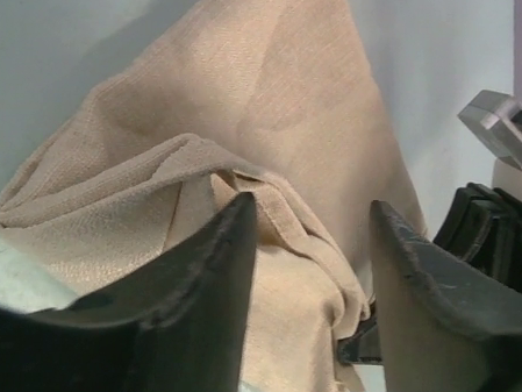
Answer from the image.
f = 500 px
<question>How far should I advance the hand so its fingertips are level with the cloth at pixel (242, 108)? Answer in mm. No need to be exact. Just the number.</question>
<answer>73</answer>
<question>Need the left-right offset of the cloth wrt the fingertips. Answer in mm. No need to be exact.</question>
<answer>left 30</answer>
